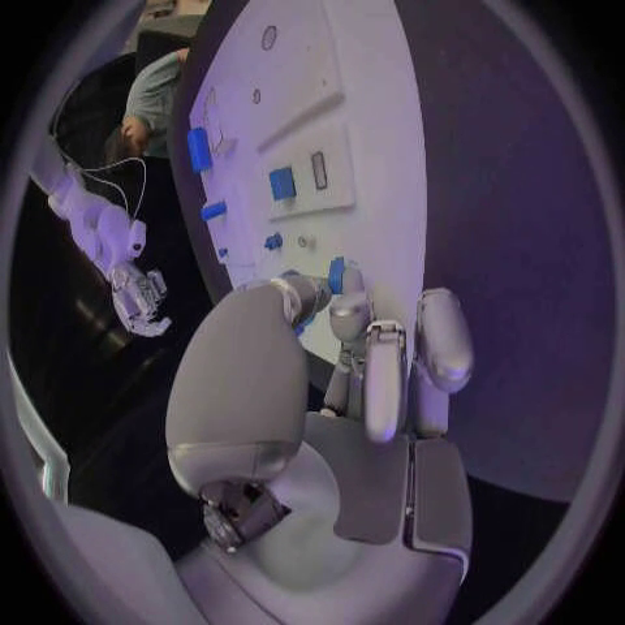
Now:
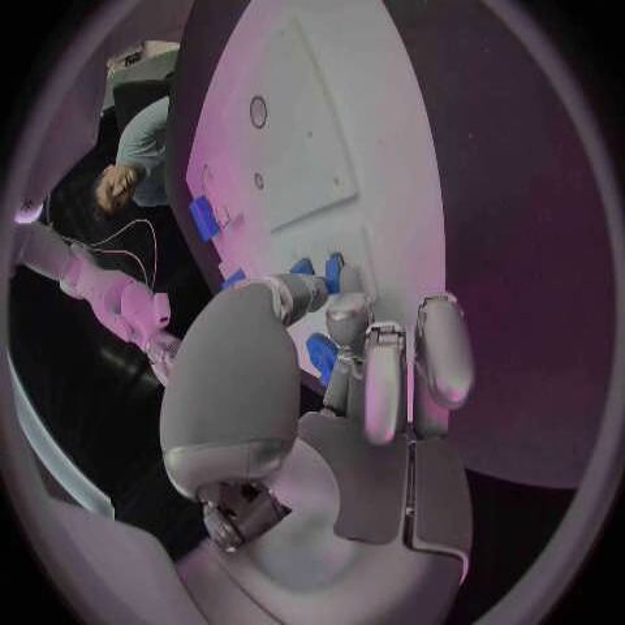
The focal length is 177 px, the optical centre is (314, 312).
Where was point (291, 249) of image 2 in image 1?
[273, 163]
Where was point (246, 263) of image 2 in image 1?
[230, 194]
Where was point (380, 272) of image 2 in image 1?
[358, 174]
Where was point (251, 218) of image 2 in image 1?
[243, 139]
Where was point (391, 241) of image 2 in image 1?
[371, 138]
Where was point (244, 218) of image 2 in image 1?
[236, 144]
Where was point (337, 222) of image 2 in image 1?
[321, 125]
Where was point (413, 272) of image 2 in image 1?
[392, 171]
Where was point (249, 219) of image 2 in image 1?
[241, 144]
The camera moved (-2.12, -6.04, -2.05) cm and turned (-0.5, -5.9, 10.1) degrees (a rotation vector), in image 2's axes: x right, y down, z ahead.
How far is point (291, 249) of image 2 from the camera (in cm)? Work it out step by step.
Same point in image 1: (273, 163)
Lens distortion: too large to triangulate
Depth by eye ≈ 17.2 cm
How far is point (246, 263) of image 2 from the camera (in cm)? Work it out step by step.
Same point in image 1: (230, 194)
Lens distortion: too large to triangulate
Depth by eye ≈ 25.8 cm
